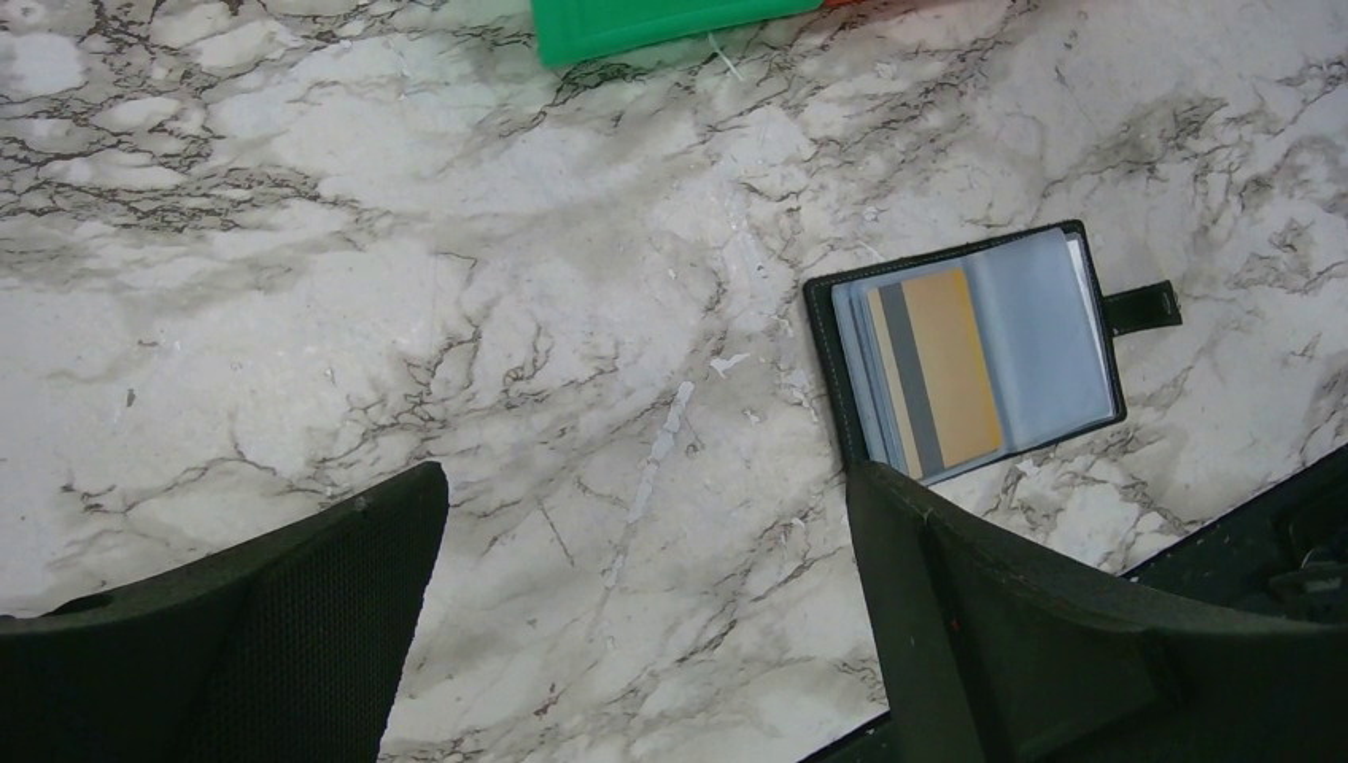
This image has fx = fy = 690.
Query: length the tan credit card please
I need it in cm.
Result: Based on the photo, the length of the tan credit card is estimated at 8.6 centimetres.
Query: Guess how far the card holder is from the lens. I need it in cm.
Result: The card holder is at a depth of 31.3 centimetres.
Query: How far away does the tan credit card sit from the point where this was shot? I need it in cm.
Result: From where the picture was taken, the tan credit card is about 30.7 centimetres away.
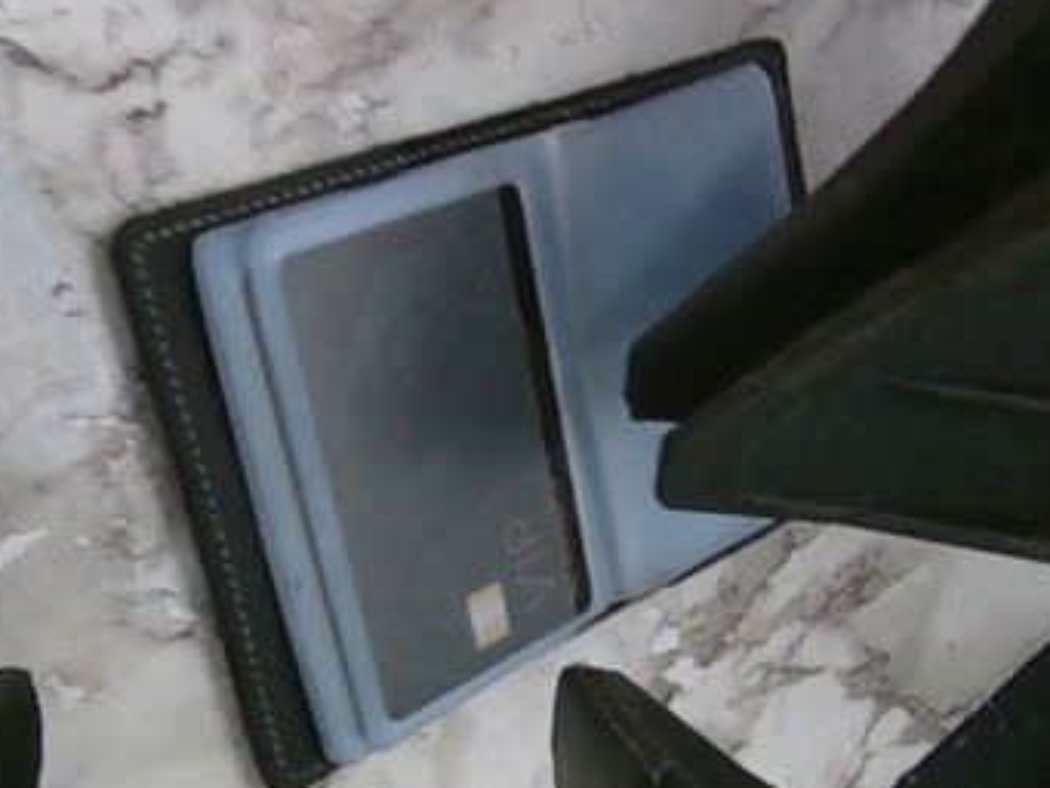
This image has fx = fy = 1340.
Query: length the dark grey credit card please
I need it in cm.
Result: Based on the photo, the length of the dark grey credit card is estimated at 8.4 centimetres.
Query: Guess how far the dark grey credit card is from the lens. I need it in cm.
Result: The dark grey credit card is at a depth of 22.9 centimetres.
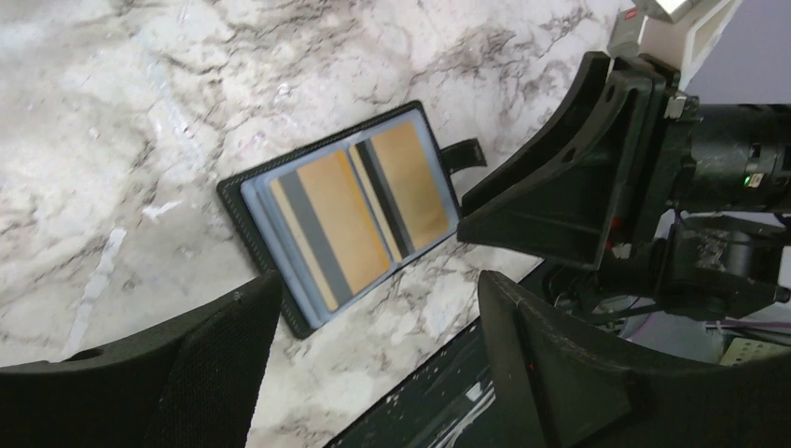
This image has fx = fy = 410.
Query: Guess how far the card holder is from the lens. I need it in cm.
Result: The card holder is at a depth of 25.3 centimetres.
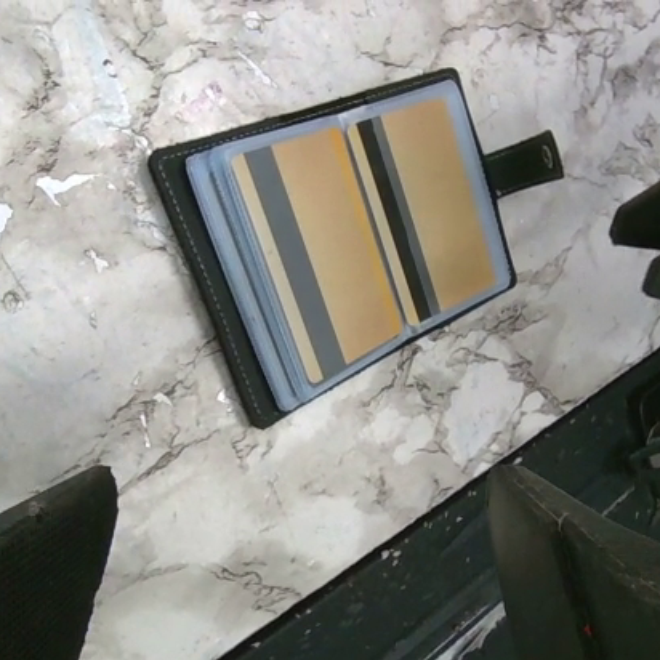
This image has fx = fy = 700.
Query: Guess how far the tan credit card at pixel <297, 185> is from the lens. I need it in cm.
Result: The tan credit card at pixel <297, 185> is at a depth of 25.4 centimetres.
